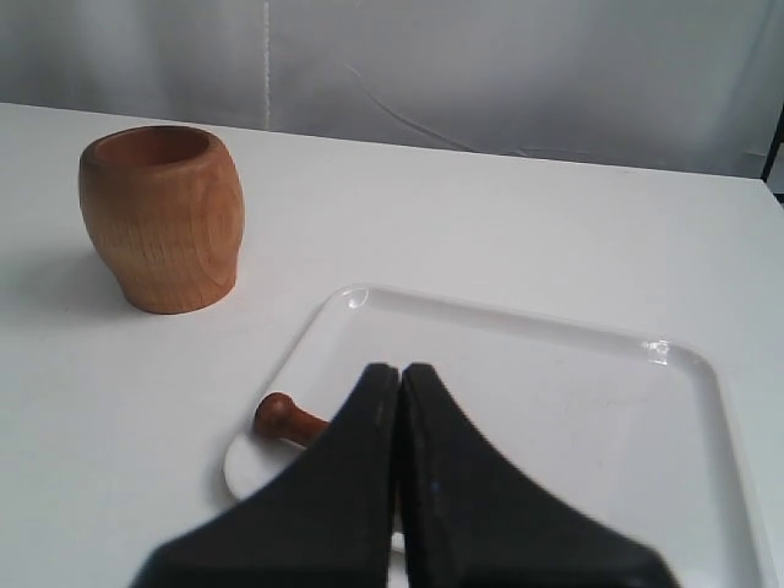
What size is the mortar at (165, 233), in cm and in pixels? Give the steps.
True size: about 13.8 cm
Endpoints: (152, 126), (175, 314)
Size in pixels = sqrt((175 - 152)^2 + (314 - 126)^2) = 189 px
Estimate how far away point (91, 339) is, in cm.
41.3
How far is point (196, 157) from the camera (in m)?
0.40
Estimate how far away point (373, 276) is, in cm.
49.2
